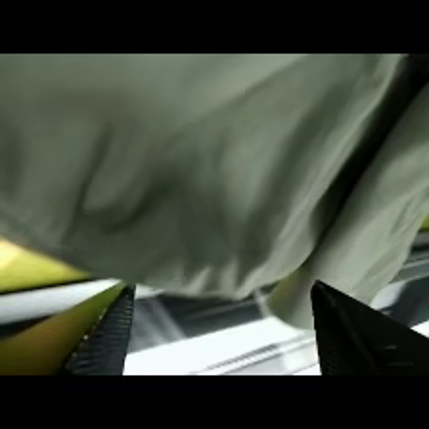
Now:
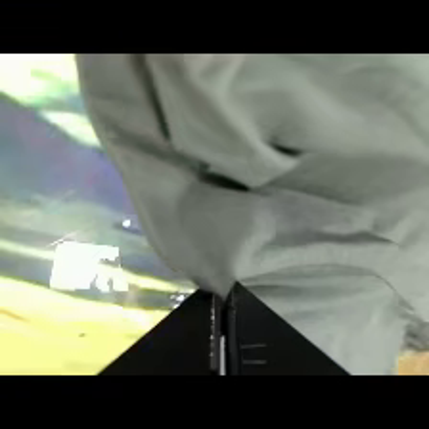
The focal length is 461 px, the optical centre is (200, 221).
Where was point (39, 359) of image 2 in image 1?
out of view
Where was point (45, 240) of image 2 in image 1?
out of view
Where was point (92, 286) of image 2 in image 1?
out of view
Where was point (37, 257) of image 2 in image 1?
out of view
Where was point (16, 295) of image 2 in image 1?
out of view
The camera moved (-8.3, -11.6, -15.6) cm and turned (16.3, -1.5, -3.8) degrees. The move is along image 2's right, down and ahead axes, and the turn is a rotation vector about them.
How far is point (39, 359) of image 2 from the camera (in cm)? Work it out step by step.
In image 1: out of view, so can't triangulate
Depth by eye ≈ 20.5 cm
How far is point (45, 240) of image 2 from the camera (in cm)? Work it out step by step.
In image 1: out of view, so can't triangulate
Depth by eye ≈ 19.0 cm
